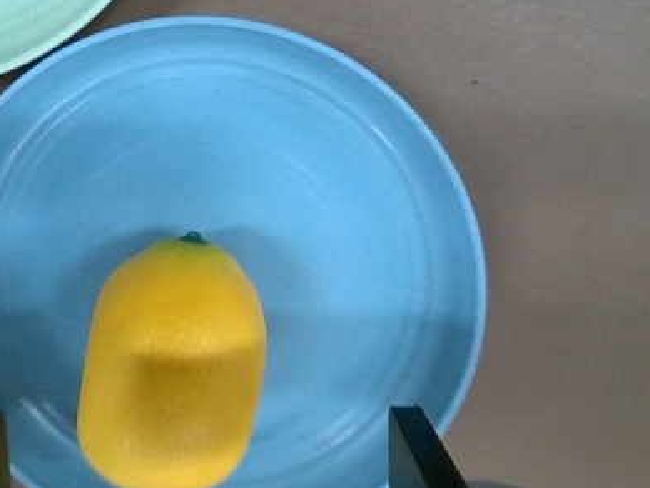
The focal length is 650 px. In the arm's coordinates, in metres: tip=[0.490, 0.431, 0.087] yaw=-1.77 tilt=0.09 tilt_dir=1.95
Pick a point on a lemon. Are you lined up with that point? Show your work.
Lemon: at (176, 356)
Going straight down, the gripper lands at: (209, 375)
Offset right in the picture ≈ -0.009 m
Offset up in the picture ≈ 0.006 m
Picture right, in the arm's axes = (cos(yaw), sin(yaw)) = (cos(-1.77), sin(-1.77)) = (-0.198, -0.980)
Picture up, in the arm's axes = (-sin(yaw), cos(yaw)) = (0.980, -0.198)
Move = offset right * picture right + offset up * picture up = -0.009 * (-0.198, -0.980) + 0.006 * (0.980, -0.198) = (0.008, 0.008) m
Goal = tip + move = (0.490, 0.431) + (0.008, 0.008) = (0.498, 0.439) m
Distance to move = sqrt(0.008^2 + 0.008^2) = 0.011 m
Lined up (within 0.02 m)? 0.011 < 0.02, so yes
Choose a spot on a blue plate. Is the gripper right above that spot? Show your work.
Blue plate: at (243, 132)
Going straight down, the gripper lands at: (209, 375)
Offset right in the picture ≈ 0.008 m
Offset up in the picture ≈ 0.067 m
Picture right, in the arm's axes = (cos(yaw), sin(yaw)) = (cos(-1.77), sin(-1.77)) = (-0.198, -0.980)
Picture up, in the arm's axes = (-sin(yaw), cos(yaw)) = (0.980, -0.198)
Move = offset right * picture right + offset up * picture up = 0.008 * (-0.198, -0.980) + 0.067 * (0.980, -0.198) = (0.064, -0.021) m
Goal = tip + move = (0.490, 0.431) + (0.064, -0.021) = (0.554, 0.410) m
Distance to move = sqrt(0.064^2 + (-0.021)^2) = 0.067 m
Lined up (within 0.02 m)? 0.067 >= 0.02, so no
